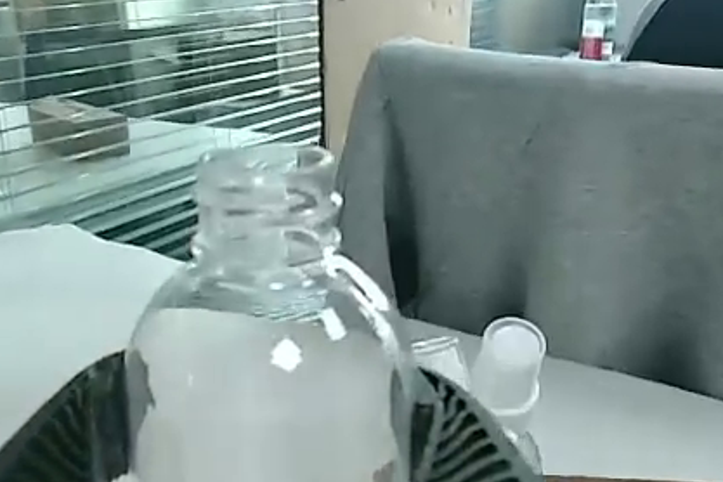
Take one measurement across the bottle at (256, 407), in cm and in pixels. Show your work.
Real size ~ 4.3 cm
Endpoints: (130, 407), (410, 407)
Size in the image = 410 - 130 = 280 px
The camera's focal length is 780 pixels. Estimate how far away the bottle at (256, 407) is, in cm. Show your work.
Depth = focal length * real size / size in the image = 780 * 4.3 / 280 = 12.0 cm
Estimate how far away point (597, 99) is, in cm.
45.2
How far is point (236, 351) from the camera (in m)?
0.113
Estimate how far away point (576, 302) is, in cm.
50.1
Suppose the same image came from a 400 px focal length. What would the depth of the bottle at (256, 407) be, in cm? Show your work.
Depth = focal length * real size / size in the image = 400 * 4.3 / 280 = 6.1 cm
